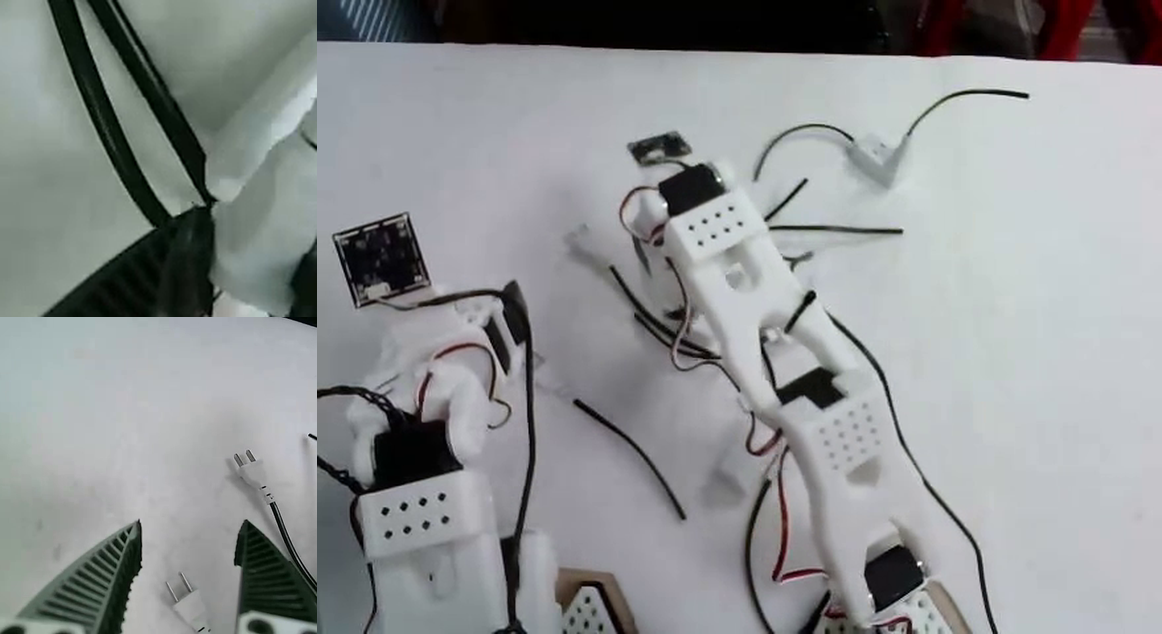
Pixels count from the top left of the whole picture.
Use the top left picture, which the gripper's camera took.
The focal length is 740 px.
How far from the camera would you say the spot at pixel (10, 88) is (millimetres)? 166
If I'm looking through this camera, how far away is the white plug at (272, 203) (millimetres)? 121
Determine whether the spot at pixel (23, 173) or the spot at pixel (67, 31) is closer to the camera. spot at pixel (67, 31)
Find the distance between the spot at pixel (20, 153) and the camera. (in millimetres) 173
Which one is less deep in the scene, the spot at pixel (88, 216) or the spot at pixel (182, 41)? spot at pixel (182, 41)
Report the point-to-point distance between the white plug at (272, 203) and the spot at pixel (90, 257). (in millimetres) 73
